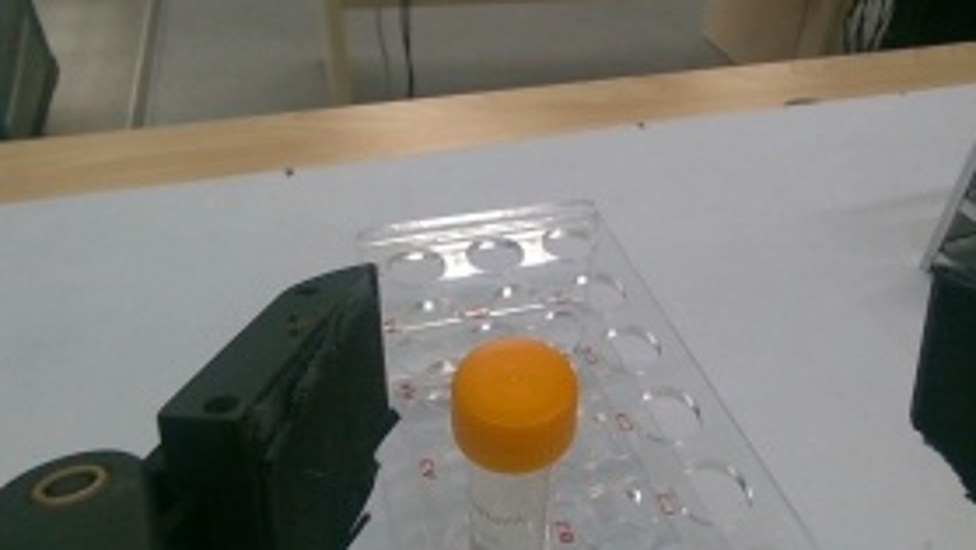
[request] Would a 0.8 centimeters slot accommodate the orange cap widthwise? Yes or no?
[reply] no
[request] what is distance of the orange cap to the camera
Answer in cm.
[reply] Approximately 12.2 centimeters.
